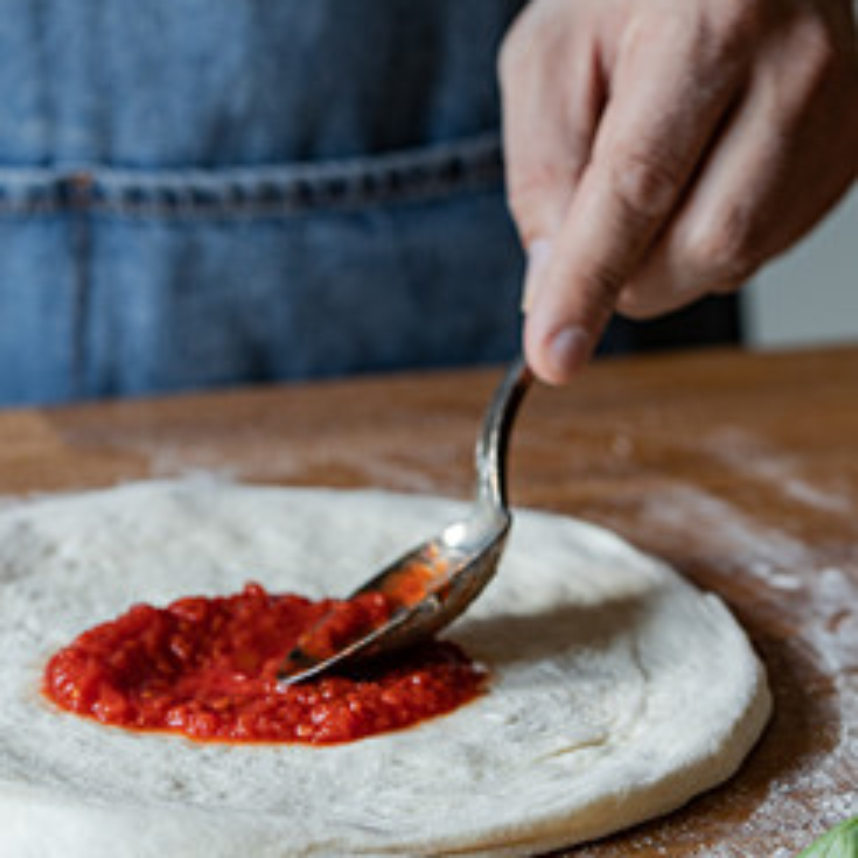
**Question:** Please tell me how long the red sauce on dough at 239,674 is. In metres, please. Leave out the unit.
**Answer:** 0.109

**Question:** How far into the scene is the red sauce on dough at 239,674, counting from the camera? In metres, please. Leave out the unit.
**Answer:** 0.741

**Question:** What is the depth value of the raw dough round at 253,810? In metres, please. Leave out the unit.
**Answer:** 0.679

